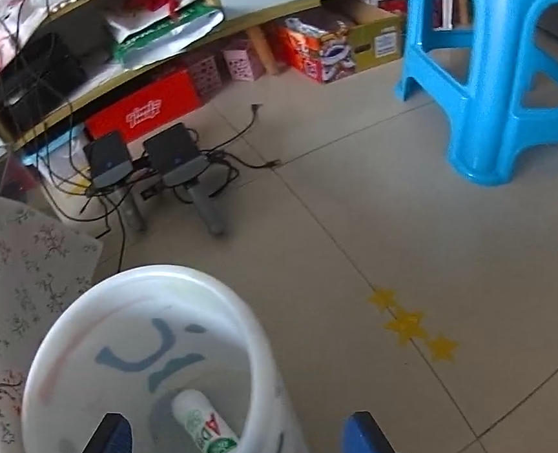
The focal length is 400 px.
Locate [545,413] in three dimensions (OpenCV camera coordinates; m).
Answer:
(0.381, 0.229, 0.417)

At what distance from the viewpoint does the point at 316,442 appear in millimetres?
451

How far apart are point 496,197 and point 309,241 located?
367 millimetres

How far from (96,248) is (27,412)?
0.356 meters

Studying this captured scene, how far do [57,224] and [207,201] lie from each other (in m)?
0.265

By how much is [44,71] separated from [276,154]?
1.718 feet

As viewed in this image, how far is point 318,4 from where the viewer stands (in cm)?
90.7

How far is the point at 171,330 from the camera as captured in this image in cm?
32.8

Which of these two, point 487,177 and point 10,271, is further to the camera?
point 487,177

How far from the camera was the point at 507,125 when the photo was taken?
611 millimetres

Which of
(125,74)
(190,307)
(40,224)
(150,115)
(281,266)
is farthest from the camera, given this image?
(150,115)

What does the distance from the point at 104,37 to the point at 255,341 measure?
0.939m

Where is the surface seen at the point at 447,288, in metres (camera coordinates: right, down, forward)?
(0.259, 0.084, 0.566)

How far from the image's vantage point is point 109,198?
0.797 m

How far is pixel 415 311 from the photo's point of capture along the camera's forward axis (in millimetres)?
551

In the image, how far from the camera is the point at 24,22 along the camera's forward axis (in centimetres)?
60.2

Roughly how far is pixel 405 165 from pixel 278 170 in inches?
9.80

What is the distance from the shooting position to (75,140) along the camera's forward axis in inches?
34.19

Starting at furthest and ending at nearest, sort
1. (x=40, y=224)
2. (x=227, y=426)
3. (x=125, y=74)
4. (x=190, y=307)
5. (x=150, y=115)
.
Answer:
(x=150, y=115), (x=125, y=74), (x=40, y=224), (x=227, y=426), (x=190, y=307)

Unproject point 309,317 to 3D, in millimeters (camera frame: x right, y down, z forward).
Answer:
(45, 133, 572)

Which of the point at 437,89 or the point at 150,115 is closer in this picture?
the point at 437,89

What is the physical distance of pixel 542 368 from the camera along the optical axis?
0.459m

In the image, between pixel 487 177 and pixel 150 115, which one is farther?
pixel 150 115
